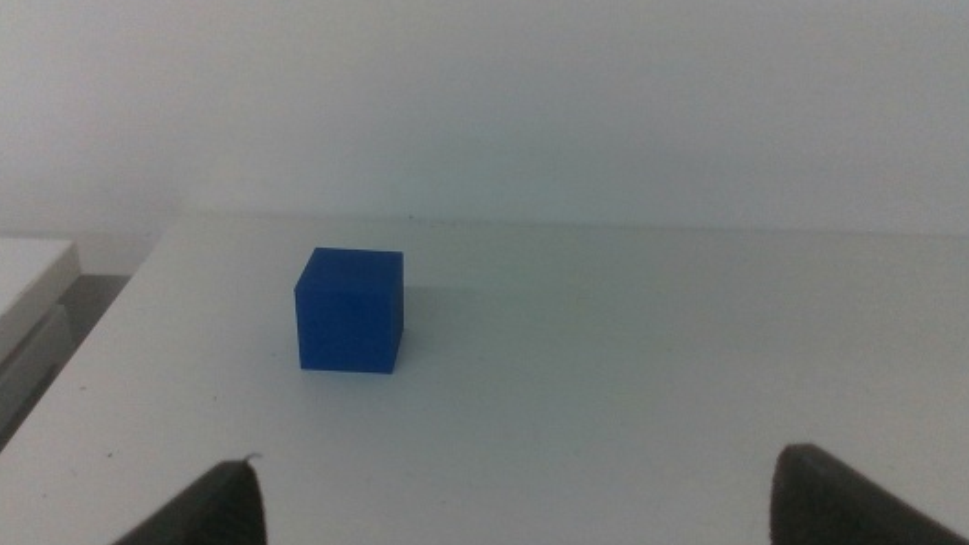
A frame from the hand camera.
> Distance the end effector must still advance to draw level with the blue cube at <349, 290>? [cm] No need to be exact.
31cm
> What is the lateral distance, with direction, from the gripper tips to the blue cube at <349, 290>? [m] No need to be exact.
0.08m to the left
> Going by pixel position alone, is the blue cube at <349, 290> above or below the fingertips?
above
